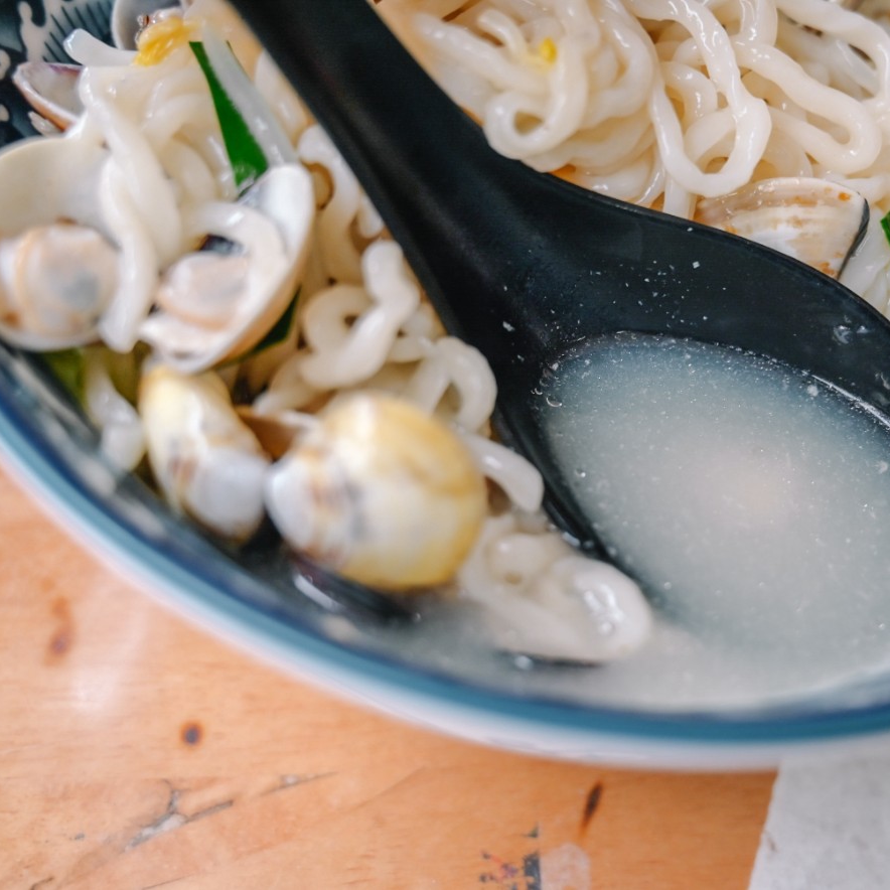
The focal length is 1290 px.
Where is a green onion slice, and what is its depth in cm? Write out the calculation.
Location: (241, 114)
Edge pixels: (205, 31), (265, 171)
Apparent span = √((265 − 205)² + (171 − 31)²) = 152 px
Actual span ≈ 2.3 cm
Depth = focal length × actual span ÷ apparent span = 1290 × 2.3 ÷ 152 = 19.5 cm
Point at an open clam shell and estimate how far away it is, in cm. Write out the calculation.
Location: (236, 279)
Edge pixels: (172, 363), (308, 172)
Apparent span = √((308 − 172)² + (363 − 172)²) = 234 px
Actual span ≈ 3.1 cm
Depth = focal length × actual span ÷ apparent span = 1290 × 3.1 ÷ 234 = 17.1 cm
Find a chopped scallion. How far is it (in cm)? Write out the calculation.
Location: (232, 127)
Edge pixels: (195, 40), (255, 181)
Apparent span = √((255 − 195)² + (181 − 40)²) = 153 px
Actual span ≈ 2.2 cm
Depth = focal length × actual span ÷ apparent span = 1290 × 2.2 ÷ 153 = 18.5 cm
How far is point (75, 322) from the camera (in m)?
0.167
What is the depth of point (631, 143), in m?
0.215
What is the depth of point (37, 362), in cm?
16.7
